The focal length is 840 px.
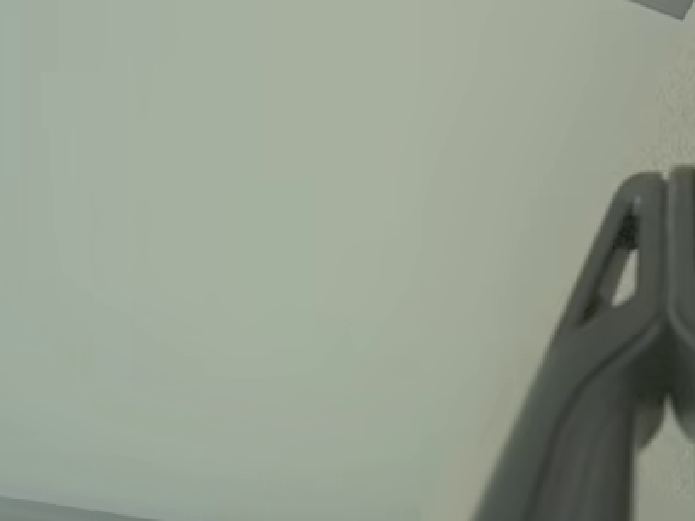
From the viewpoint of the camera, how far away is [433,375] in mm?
1095

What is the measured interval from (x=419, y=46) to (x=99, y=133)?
0.33m

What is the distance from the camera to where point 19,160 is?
0.96 m

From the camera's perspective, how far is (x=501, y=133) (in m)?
0.84

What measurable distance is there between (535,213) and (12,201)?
1.728ft

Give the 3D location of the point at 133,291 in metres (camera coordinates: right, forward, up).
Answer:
(-0.221, 1.061, -0.029)

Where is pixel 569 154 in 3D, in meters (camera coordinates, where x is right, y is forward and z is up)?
(0.218, 0.838, 0.104)

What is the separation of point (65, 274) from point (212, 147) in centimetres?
25.1

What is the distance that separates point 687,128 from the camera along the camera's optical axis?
34.4 cm

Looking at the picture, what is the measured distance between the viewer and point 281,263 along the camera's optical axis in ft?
3.28

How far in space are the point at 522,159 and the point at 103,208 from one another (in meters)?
0.43

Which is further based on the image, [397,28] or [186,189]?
[186,189]

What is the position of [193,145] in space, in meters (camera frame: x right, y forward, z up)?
(-0.144, 0.910, 0.115)

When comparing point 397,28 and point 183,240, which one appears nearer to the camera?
point 397,28

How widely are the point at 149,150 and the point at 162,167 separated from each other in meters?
0.02

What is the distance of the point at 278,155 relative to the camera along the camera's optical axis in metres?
0.90

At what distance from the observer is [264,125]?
878 millimetres

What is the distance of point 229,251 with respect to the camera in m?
1.00

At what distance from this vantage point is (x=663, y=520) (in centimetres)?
28.4
